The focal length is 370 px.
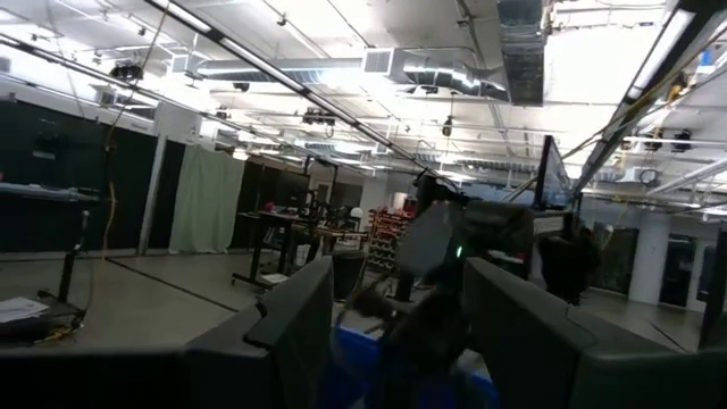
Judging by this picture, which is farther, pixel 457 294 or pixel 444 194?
pixel 444 194

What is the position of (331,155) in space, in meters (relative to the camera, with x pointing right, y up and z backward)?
(-0.510, 0.756, -5.284)

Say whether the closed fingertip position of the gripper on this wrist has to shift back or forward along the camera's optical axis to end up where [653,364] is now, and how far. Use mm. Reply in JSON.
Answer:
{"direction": "back", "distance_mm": 64}

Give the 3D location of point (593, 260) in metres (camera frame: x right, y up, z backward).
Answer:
(0.371, -0.086, -0.597)

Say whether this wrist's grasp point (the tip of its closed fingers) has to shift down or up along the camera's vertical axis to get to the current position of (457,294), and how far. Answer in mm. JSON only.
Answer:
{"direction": "down", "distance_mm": 68}

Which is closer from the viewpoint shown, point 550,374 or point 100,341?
point 550,374

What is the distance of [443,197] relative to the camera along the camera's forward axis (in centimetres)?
109.1

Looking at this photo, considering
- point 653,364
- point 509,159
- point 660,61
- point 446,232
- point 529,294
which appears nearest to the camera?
point 653,364

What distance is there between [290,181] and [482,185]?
8.552ft

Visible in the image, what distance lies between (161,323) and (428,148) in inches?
150.65

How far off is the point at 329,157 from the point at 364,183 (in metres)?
0.62

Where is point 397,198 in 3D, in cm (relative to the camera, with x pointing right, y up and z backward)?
(42.6, 13.5, -519.4)

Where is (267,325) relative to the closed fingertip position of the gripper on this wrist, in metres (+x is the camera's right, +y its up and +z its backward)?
(-0.028, -0.002, 0.045)

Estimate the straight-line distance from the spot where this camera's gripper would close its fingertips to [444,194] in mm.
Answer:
1006

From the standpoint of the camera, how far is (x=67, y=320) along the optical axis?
7.614 ft

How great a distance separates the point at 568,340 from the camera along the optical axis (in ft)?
0.20

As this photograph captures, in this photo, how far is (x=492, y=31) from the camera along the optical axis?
118.76 inches

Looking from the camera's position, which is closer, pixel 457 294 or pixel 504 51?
pixel 457 294

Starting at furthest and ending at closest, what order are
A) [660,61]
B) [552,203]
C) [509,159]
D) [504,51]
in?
1. [509,159]
2. [504,51]
3. [660,61]
4. [552,203]

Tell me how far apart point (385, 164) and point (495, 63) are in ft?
7.10

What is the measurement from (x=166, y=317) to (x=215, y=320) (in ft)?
1.21

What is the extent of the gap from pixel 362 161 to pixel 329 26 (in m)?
2.13

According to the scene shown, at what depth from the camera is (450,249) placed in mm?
336

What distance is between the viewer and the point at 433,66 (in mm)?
3291

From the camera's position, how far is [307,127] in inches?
208.05

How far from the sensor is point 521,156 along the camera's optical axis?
497.0 centimetres

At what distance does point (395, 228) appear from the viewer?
461.8 cm
